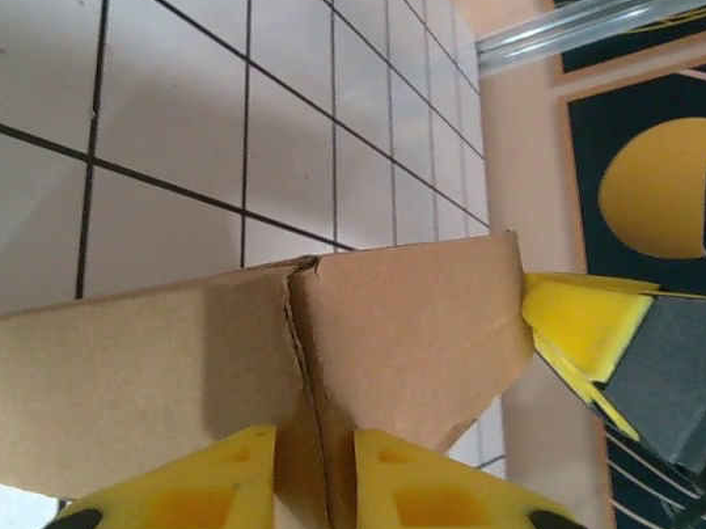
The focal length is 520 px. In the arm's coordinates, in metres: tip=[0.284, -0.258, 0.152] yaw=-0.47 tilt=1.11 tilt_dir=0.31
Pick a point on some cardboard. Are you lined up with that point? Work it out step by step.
Cardboard: at (74, 397)
Spot straight below the gripper: (123, 435)
Offset right in the picture: about -0.007 m
Offset up in the picture: about 0.010 m
Picture right, in the arm's axes = (cos(yaw), sin(yaw)) = (cos(-0.47), sin(-0.47)) = (0.892, -0.453)
Picture up, in the arm's axes = (-sin(yaw), cos(yaw)) = (0.453, 0.892)
Move = offset right * picture right + offset up * picture up = -0.007 * (0.892, -0.453) + 0.010 * (0.453, 0.892) = (-0.002, 0.012) m
Goal = tip + move = (0.284, -0.258) + (-0.002, 0.012) = (0.282, -0.246) m
Length of the move = sqrt((-0.002)^2 + 0.012^2) = 0.012 m
Lined up (within 0.02 m)? 0.012 < 0.02, so yes
